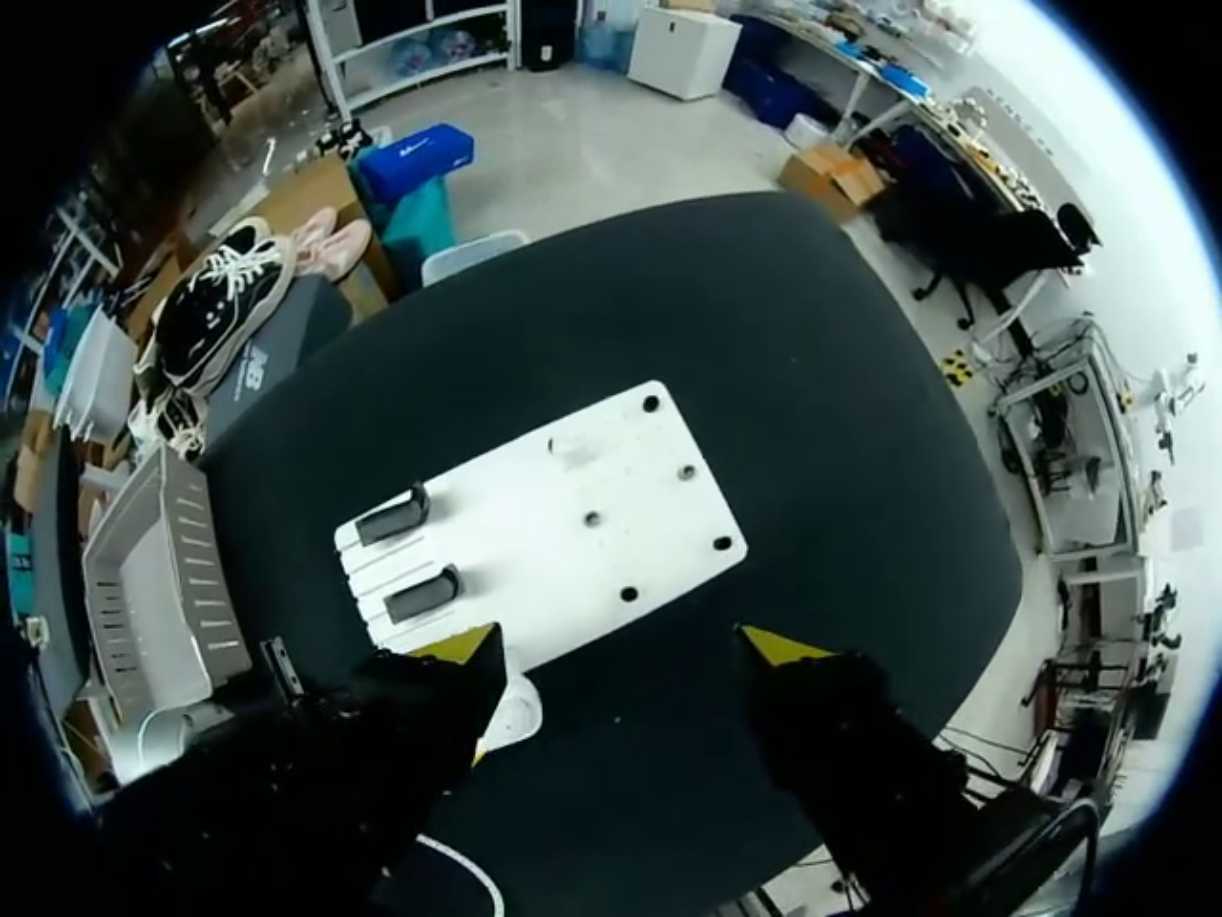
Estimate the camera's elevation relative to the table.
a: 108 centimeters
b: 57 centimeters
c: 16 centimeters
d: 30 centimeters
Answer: d
